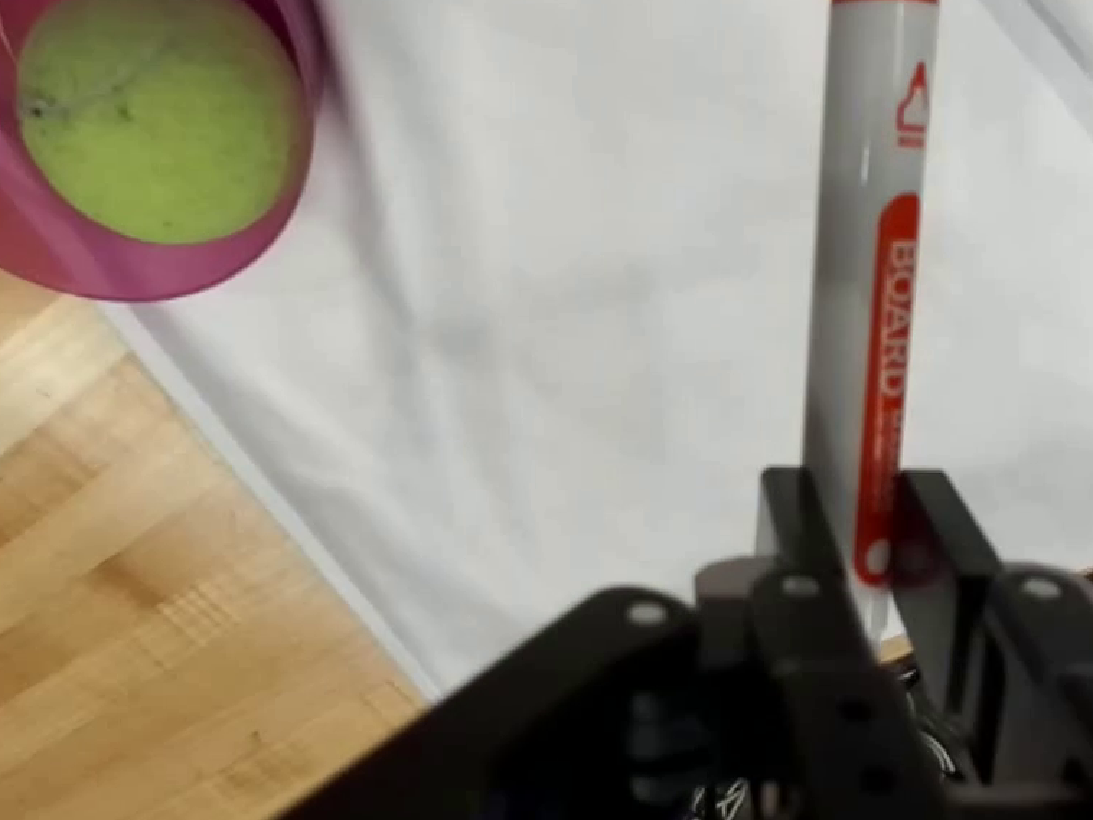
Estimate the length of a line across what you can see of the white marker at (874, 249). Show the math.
Actual span ≈ 1.4 cm
Edge pixels: (815, 245), (916, 252)
Apparent span = √((916 - 815)² + (252 - 245)²) = 101 px
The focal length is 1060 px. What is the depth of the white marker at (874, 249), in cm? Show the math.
Distance = focal length · actual span / apparent span = 1060 · 1.4 / 101 = 14.7 cm
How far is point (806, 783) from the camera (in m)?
0.086
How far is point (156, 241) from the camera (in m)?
0.261
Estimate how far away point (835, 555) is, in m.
0.137
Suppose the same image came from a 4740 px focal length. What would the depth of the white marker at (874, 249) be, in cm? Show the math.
Distance = focal length · actual span / apparent span = 4740 · 1.4 / 101 = 65.7 cm
